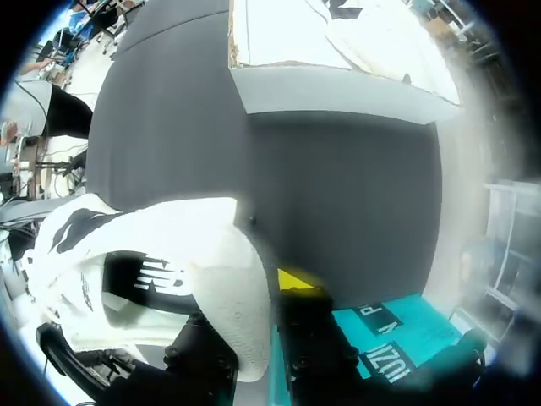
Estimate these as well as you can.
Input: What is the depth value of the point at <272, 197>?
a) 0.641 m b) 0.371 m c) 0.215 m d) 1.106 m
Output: c
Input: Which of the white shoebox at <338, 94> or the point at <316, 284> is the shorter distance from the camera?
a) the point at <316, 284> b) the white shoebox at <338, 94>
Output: b
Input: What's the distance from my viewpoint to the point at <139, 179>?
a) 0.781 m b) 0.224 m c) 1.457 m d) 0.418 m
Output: b
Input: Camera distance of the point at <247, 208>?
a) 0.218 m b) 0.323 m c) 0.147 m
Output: a
